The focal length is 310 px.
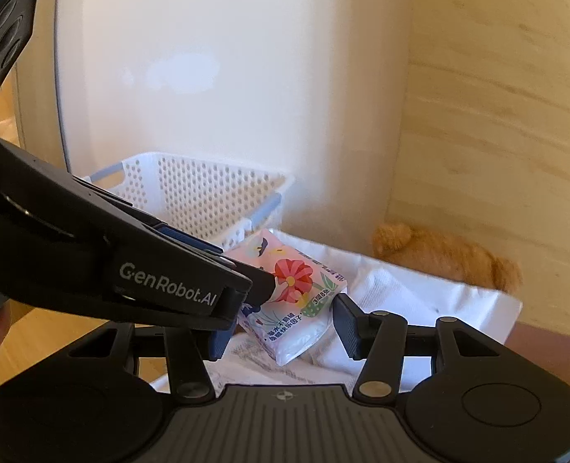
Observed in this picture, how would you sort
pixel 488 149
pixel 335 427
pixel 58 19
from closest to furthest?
pixel 335 427
pixel 488 149
pixel 58 19

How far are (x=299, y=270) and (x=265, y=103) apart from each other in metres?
0.306

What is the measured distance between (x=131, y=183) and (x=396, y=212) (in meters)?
0.435

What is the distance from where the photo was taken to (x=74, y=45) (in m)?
0.510

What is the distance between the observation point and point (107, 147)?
58.7cm

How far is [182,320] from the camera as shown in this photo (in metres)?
0.071

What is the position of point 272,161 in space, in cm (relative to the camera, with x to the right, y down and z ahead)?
(-1.6, -9.6, 42.3)

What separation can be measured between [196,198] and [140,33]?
1.040ft

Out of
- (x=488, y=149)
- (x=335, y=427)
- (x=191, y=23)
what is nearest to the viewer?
(x=335, y=427)

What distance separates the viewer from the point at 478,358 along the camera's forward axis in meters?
0.062

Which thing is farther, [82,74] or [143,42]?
[82,74]

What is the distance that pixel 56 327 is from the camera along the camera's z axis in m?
0.352

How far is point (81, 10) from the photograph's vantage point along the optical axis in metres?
0.454

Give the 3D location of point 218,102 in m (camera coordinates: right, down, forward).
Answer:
(-0.097, -0.187, 0.418)

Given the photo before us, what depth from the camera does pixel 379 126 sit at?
33.4 centimetres

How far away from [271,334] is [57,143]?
87.6cm

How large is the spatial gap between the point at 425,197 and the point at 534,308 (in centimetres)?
18.9

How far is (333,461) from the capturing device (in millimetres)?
39

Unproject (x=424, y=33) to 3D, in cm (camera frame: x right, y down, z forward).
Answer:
(11.9, -16.6, 20.5)

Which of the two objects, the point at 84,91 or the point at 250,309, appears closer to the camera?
the point at 250,309

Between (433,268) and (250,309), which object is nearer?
(250,309)

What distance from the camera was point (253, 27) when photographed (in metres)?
0.340

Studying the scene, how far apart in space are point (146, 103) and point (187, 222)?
0.753ft
